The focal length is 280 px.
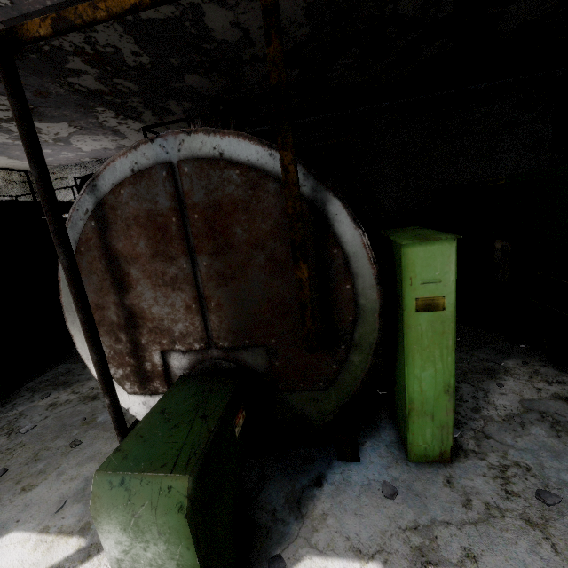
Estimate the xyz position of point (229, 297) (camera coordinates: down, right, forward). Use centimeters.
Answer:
(14, -56, 294)

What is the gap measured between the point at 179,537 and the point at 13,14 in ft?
27.3

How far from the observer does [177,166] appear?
2676 millimetres

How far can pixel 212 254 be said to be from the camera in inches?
112

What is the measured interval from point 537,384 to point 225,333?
14.8 ft

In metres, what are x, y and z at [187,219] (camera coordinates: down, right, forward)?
(-0.64, -0.96, 2.84)

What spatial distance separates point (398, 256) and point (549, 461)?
271 centimetres

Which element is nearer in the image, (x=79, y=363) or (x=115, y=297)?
(x=115, y=297)

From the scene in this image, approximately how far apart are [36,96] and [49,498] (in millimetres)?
9882

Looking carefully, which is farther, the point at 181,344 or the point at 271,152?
the point at 181,344

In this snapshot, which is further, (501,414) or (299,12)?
(299,12)

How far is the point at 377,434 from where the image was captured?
361cm

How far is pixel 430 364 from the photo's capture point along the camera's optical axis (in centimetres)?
285

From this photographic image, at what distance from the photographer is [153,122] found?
35.7ft

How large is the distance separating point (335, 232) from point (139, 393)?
2.98m

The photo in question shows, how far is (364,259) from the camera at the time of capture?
2670mm

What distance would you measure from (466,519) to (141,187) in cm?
431

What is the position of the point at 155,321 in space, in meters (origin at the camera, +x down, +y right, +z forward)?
(0.42, -1.42, 3.15)

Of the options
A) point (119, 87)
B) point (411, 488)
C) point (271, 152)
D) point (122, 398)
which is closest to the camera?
point (271, 152)

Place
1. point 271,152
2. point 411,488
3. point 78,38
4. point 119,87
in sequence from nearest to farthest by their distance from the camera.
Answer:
1. point 271,152
2. point 411,488
3. point 78,38
4. point 119,87

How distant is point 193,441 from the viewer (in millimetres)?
2102

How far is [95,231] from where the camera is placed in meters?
2.98

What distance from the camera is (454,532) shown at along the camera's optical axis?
8.07 ft
